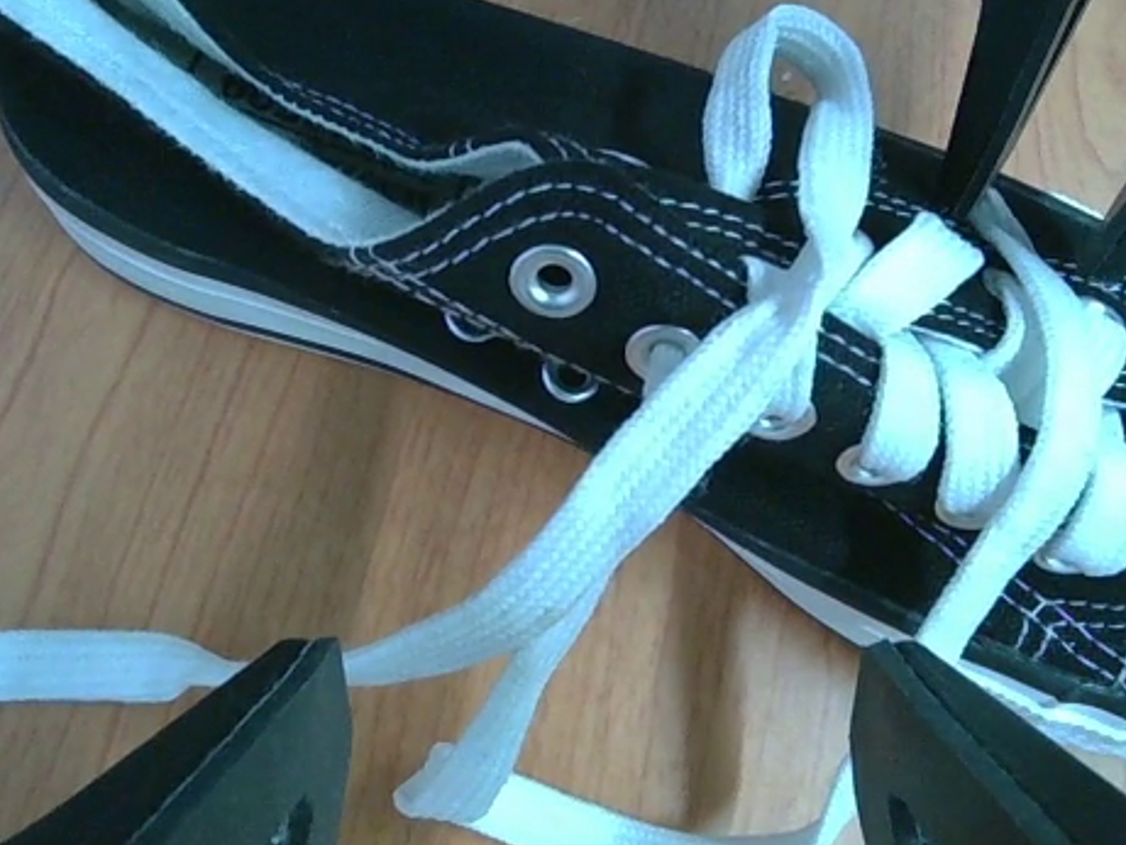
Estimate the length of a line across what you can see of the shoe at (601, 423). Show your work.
Actual span ≈ 12.8 cm
Endpoints: (497, 834), (691, 69)
Apparent span = √((691 − 497)² + (834 − 69)²) = 789 px
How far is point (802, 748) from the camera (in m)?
0.163
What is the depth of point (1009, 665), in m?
0.138
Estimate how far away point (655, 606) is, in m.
0.166
